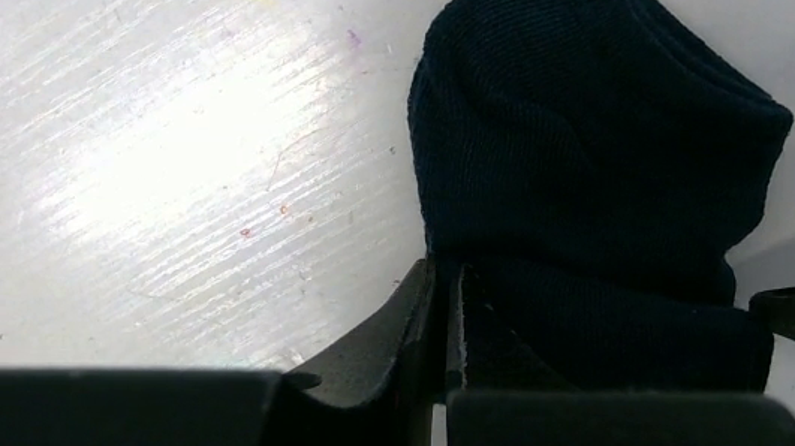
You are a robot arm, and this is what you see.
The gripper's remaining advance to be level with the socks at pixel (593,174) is 0.02 m.
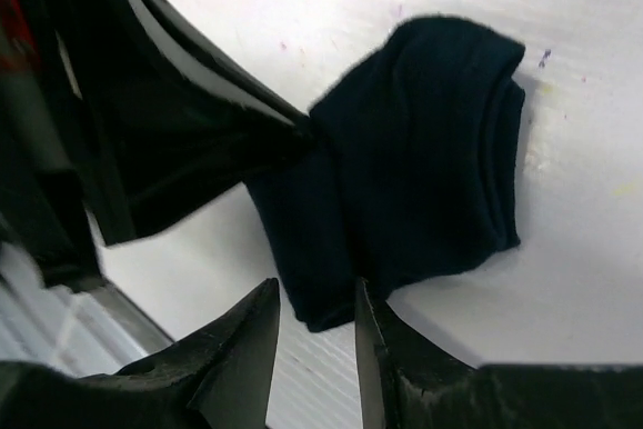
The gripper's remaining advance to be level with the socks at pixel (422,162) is 0.04 m.
